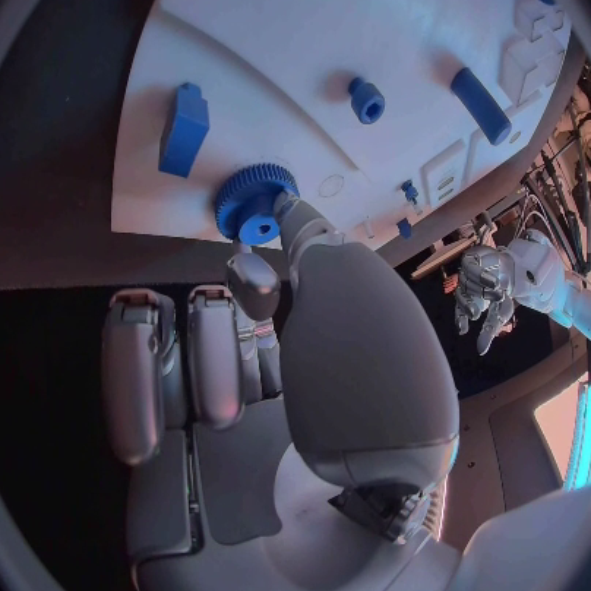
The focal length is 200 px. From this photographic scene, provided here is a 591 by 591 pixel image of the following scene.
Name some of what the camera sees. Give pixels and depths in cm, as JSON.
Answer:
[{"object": "blue gear", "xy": [253, 202], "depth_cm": 11.6}]

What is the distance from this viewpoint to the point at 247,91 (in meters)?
0.065

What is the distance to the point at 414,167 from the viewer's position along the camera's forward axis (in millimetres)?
157

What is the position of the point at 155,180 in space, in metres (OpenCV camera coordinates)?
(-0.076, -0.049, 0.083)

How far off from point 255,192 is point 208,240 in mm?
70

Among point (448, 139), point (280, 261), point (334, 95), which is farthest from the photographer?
point (280, 261)

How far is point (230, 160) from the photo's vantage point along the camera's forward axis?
94mm

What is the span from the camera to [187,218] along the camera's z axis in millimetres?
121

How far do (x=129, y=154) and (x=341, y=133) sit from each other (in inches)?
4.25

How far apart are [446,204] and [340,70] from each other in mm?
349

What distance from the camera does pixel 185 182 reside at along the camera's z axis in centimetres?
9.4

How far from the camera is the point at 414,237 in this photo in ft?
1.322

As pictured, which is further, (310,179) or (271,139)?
(310,179)

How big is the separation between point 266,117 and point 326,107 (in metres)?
0.030

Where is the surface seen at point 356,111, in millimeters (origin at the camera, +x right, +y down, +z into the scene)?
(25, -60, 65)

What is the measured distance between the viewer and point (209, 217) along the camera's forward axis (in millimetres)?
128

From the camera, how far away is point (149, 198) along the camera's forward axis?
9.1 centimetres

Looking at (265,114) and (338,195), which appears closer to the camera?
(265,114)
